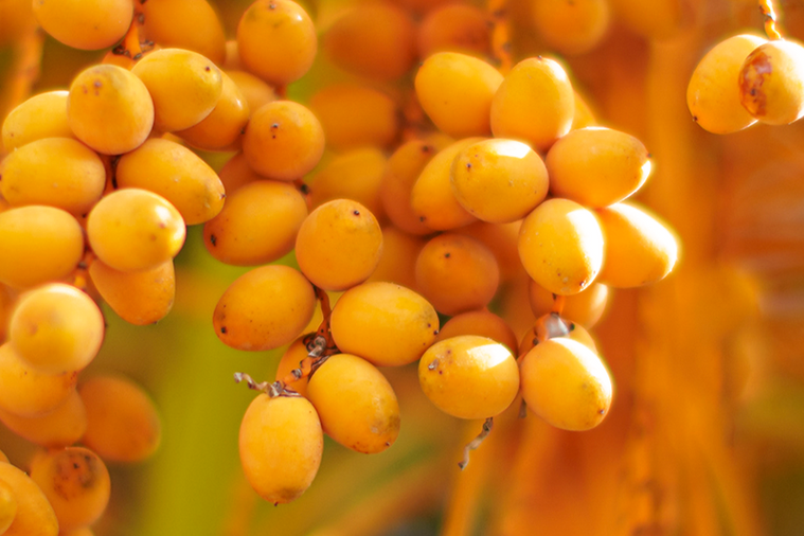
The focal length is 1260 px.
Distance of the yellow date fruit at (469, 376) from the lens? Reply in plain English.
About 10.2 in.
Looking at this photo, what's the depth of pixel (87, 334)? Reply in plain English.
It's roughly 9.7 in from the lens.
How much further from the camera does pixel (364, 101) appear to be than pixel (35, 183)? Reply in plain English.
3.4 in.
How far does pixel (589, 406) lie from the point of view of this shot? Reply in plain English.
10.3 in or so.
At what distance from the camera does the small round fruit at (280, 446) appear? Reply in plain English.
10.1 in or so.
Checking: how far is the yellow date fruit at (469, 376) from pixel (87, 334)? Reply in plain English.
I get 3.0 in.
